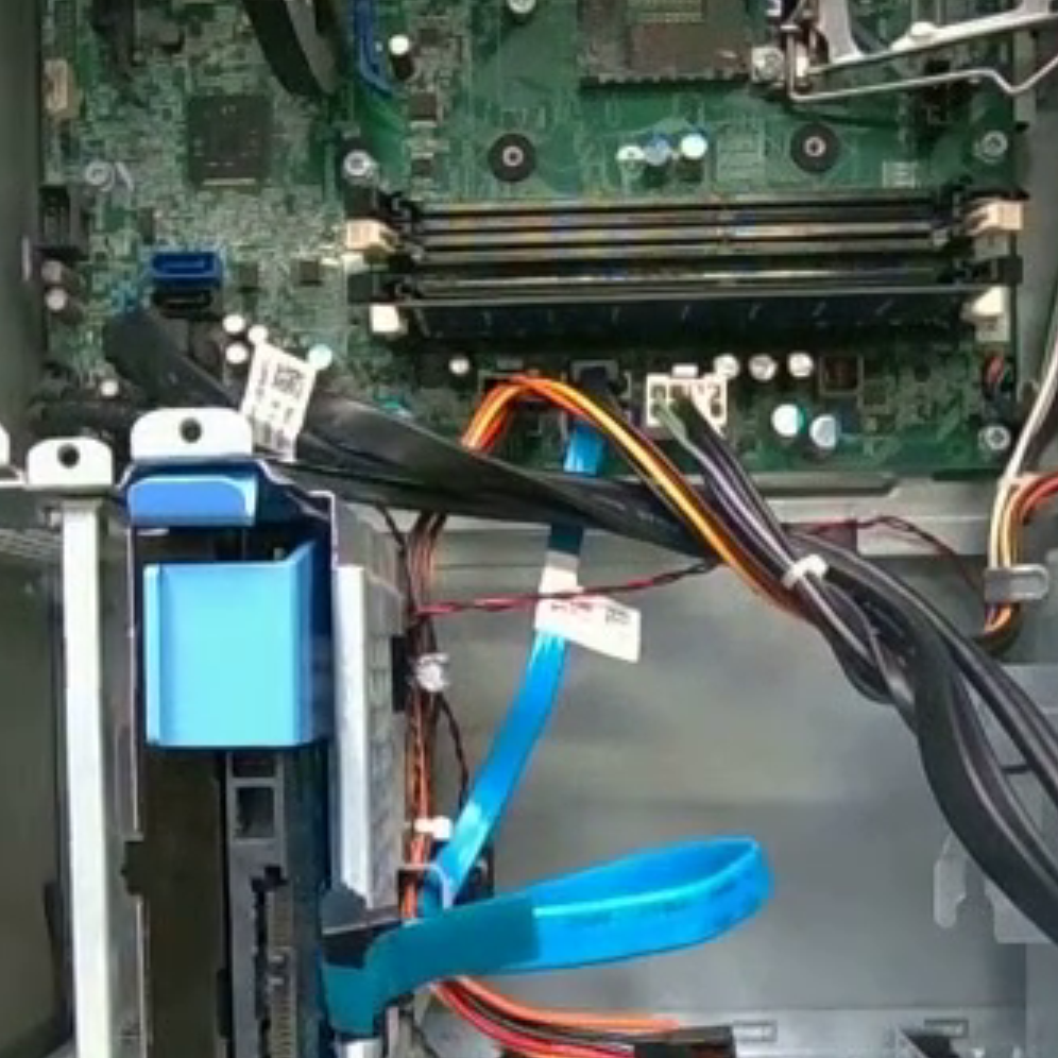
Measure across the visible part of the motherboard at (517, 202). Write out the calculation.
True size: about 23.4 cm
Edges: (43, 202), (1011, 202)
Apparent size = 1011 - 43 = 968 px
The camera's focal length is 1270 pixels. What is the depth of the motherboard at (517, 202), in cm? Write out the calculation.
Distance from the camera = focal length * true size / apparent size = 1270 * 23.4 / 968 = 30.7 cm
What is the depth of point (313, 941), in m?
0.19
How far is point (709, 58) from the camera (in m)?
0.31
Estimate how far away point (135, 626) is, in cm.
18.5
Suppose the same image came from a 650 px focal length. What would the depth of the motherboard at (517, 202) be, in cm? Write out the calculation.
Distance from the camera = focal length * true size / apparent size = 650 * 23.4 / 968 = 15.7 cm
